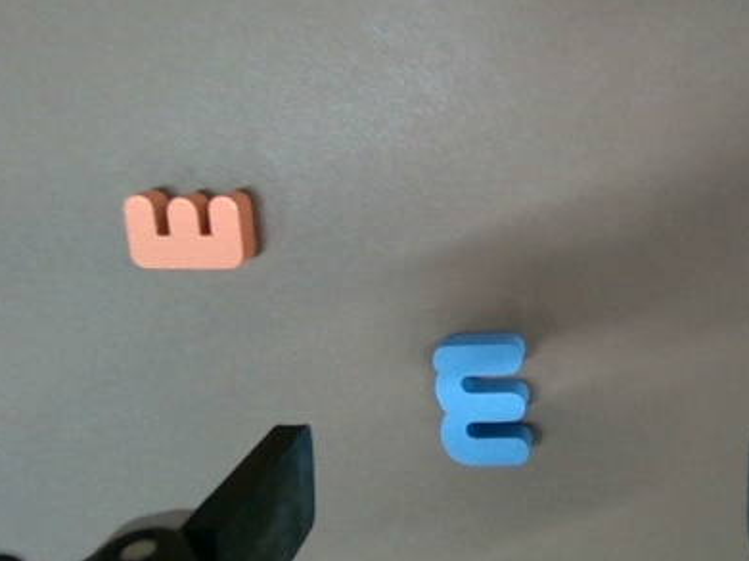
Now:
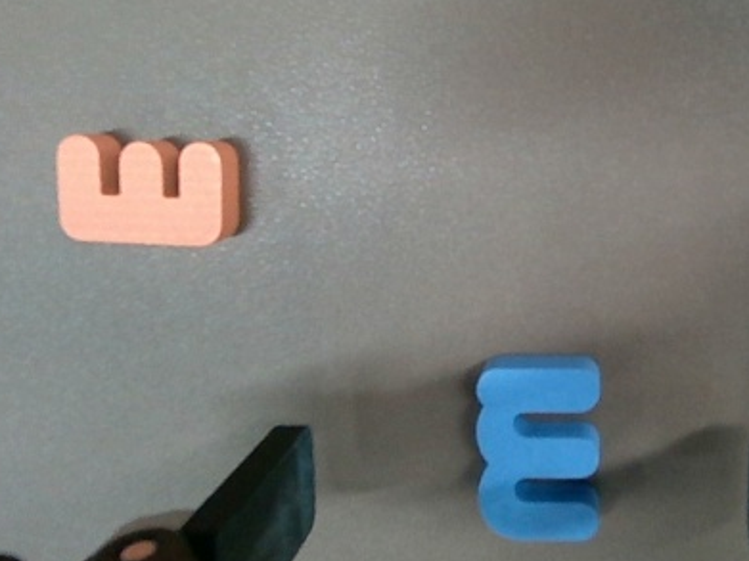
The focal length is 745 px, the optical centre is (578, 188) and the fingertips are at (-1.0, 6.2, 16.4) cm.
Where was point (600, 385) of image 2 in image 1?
[524, 355]
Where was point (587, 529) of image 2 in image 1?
[522, 456]
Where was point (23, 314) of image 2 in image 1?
[111, 319]
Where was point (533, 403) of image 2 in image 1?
[475, 369]
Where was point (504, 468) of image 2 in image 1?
[458, 415]
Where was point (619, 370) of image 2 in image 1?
[551, 331]
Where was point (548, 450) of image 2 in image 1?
[489, 402]
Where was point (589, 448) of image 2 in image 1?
[518, 400]
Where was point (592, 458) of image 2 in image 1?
[520, 407]
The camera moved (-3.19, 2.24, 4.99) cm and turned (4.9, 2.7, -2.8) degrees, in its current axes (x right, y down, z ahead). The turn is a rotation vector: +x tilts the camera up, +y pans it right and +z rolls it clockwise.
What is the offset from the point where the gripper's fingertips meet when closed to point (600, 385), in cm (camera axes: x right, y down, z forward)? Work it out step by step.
Match in image 1: (524, 355)
Lens distortion: small
Corrected for the turn = (524, 355) rotated by (-4.9, -2.7, 2.8) degrees = (477, 421)
Disparity in x = 477 - 600 = -123 px
Pixels from centre = 477 - 578 = -101 px
Depth = (focal length * move right - pixels from centre * move ahead) / disparity = (745 * (-3.19) - (-101) * 4.99) / (-123) = (-2376.55 - (-503.99)) / (-123) = -1872.56 / (-123) = 15.2 cm
Right of the camera = (x - centre x) * depth / focal length = (600 - 578) * 15.2 / 745 = 0.4 cm
Down from the camera = (y - centre y) * depth / focal length = (385 - 188) * 15.2 / 745 = 4.0 cm
Offset = (right, down, depth) - fingertips = (0.4, 4.0, 15.2) - (-1.0, 6.2, 16.4) = (1.4, -2.2, -1.2) cm
Between the fingers? no
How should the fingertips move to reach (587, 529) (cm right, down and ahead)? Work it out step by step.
Match in image 1: (522, 456)
Lens distortion: small
Corrected for the turn = (522, 456) rotated by (-4.9, -2.7, 2.8) degrees = (469, 528)
Disparity in x = 469 - 587 = -118 px
Pixels from centre = 469 - 578 = -109 px
Depth = (focal length * move right - pixels from centre * move ahead) / disparity = (745 * (-3.19) - (-109) * 4.99) / (-118) = (-2376.55 - (-543.91)) / (-118) = -1832.64 / (-118) = 15.5 cm
Right of the camera = (x - centre x) * depth / focal length = (587 - 578) * 15.5 / 745 = 0.2 cm
Down from the camera = (y - centre y) * depth / focal length = (529 - 188) * 15.5 / 745 = 7.1 cm
Offset = (right, down, depth) - fingertips = (0.2, 7.1, 15.5) - (-1.0, 6.2, 16.4) = (1.2, 0.9, -0.9) cm
Between the fingers? yes
